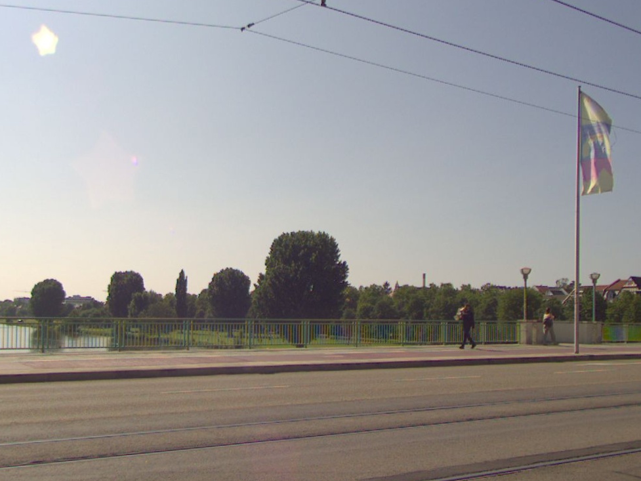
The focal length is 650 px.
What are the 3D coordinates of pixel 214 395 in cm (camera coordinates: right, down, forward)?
(-183, 258, 1093)

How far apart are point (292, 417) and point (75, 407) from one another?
131 inches

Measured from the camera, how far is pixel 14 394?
10.5 m

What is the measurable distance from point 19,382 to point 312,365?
329 inches

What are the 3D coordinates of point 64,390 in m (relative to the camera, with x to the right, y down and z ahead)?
(-4.67, 2.62, 11.11)

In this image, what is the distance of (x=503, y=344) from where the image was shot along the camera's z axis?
27401 millimetres

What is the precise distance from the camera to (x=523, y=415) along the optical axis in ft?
29.7

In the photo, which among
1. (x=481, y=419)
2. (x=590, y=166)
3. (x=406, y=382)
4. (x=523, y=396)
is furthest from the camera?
(x=590, y=166)

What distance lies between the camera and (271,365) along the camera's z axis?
17412 mm

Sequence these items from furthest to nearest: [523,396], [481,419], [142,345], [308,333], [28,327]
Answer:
[308,333]
[142,345]
[28,327]
[523,396]
[481,419]

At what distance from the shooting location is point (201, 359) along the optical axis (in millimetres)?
16398

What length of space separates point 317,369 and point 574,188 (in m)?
15.2

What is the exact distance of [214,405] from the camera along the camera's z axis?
8.79m

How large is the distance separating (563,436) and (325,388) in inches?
212

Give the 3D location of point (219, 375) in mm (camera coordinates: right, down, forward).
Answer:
(-2375, 3026, 14847)

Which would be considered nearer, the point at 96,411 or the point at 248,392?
the point at 96,411

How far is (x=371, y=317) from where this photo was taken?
88.0 feet

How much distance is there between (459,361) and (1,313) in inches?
550

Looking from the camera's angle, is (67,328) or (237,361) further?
(67,328)

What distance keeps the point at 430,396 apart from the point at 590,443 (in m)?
3.35

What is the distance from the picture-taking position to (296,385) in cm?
1272

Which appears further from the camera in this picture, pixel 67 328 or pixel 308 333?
pixel 308 333

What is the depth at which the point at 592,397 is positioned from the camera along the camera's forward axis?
11133 millimetres
